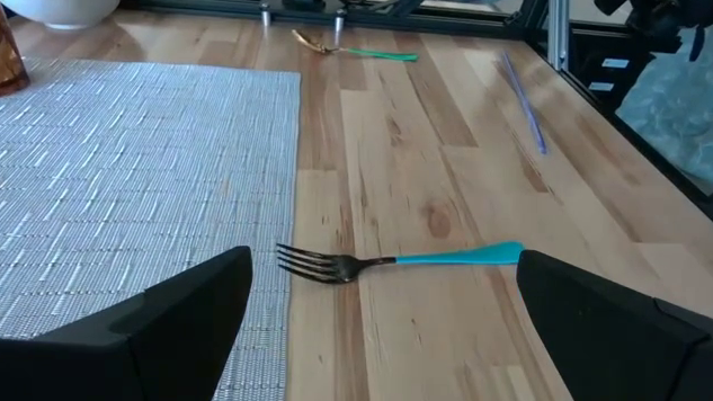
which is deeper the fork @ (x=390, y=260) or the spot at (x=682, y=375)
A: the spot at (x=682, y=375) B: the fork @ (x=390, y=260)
B

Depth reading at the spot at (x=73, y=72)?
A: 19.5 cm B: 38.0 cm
B

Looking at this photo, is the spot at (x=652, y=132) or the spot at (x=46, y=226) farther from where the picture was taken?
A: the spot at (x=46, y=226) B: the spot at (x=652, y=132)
B

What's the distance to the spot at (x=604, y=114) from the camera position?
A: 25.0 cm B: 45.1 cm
B

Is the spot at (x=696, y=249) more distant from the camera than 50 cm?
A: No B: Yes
A

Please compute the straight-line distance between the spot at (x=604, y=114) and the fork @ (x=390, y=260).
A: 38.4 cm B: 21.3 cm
A

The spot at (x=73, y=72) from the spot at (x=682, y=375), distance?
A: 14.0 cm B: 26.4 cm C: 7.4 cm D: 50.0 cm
D

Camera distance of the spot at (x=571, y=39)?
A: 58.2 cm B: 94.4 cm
A

